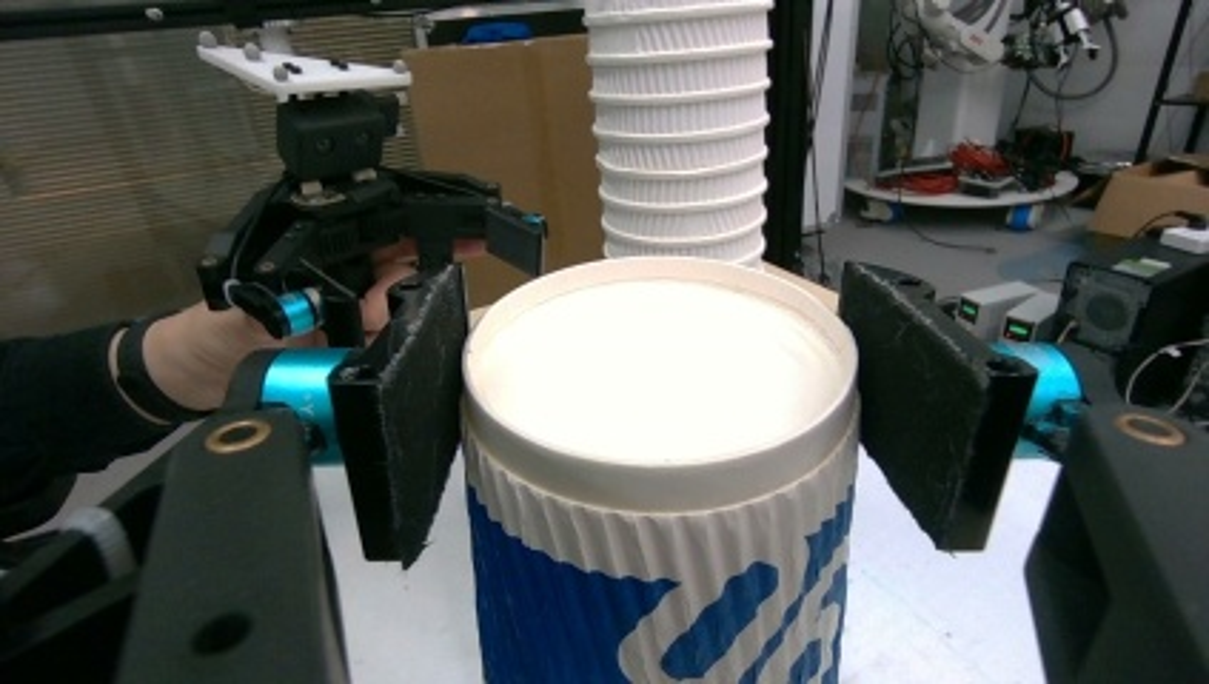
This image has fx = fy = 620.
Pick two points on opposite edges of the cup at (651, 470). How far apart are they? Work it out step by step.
Physical size ≈ 5.6 cm
Edge pixels: (466, 470), (853, 470)
Size in the image = 853 − 466 = 387 px
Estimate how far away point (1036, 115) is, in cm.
311.1
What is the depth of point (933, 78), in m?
2.82
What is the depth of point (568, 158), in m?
1.93
